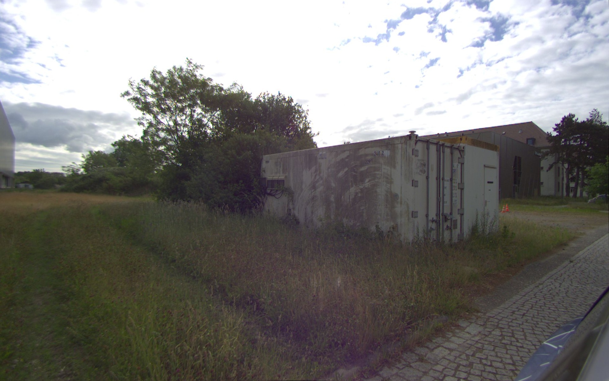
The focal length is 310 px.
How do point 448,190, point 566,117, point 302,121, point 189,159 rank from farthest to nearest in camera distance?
point 566,117 → point 302,121 → point 189,159 → point 448,190

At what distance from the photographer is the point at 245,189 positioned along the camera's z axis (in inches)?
463

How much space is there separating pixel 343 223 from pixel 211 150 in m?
6.09

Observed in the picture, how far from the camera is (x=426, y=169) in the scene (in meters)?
6.97

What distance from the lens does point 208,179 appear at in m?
11.2

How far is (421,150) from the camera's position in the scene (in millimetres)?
6861

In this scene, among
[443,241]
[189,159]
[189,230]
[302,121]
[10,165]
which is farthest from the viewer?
[10,165]

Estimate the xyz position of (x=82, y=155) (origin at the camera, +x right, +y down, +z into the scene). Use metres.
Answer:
(-42.17, -5.89, 61.08)

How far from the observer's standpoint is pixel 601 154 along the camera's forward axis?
203ft

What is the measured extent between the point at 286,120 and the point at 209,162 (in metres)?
7.43

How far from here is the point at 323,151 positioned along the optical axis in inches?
344

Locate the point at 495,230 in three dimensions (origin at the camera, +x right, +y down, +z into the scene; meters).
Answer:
(5.73, 1.25, 9.24)

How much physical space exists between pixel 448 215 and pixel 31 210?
1491 centimetres

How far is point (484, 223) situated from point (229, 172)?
8.05 m

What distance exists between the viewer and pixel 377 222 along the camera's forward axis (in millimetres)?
7290

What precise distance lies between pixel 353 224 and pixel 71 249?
600 centimetres

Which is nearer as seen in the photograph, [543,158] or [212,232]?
[212,232]

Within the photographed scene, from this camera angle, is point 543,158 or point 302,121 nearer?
point 302,121

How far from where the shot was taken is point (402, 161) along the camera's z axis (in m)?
6.86

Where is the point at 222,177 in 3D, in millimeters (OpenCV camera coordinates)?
(-2674, -317, 10761)

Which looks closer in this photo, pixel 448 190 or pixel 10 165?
pixel 448 190

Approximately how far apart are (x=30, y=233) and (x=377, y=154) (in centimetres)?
910

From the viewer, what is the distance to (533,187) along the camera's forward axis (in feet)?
192
